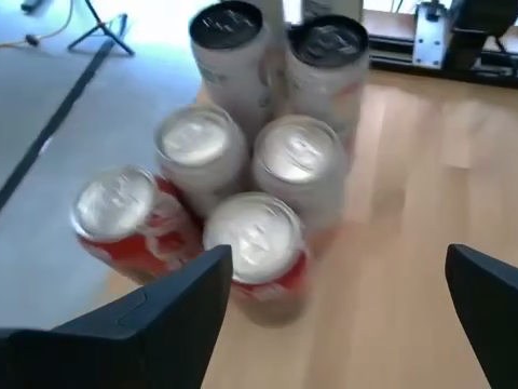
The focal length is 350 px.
Q: If the hand keeps moving straight where it points, how far until the fingertips are level with the red can at column 253, row 223? Measure in centimeters.
A: Approximately 9.1 centimeters
Q: Would the Coke can at column 135, row 230 remain out ahead of the end effector after it moves 15 centimeters forward?
A: No
Q: Tell me which way, left or right, the TCP should go for the red can at column 253, row 223.
A: Left
Q: From the wrist camera, does the Coke can at column 135, row 230 show up left or right of the gripper?
A: Left
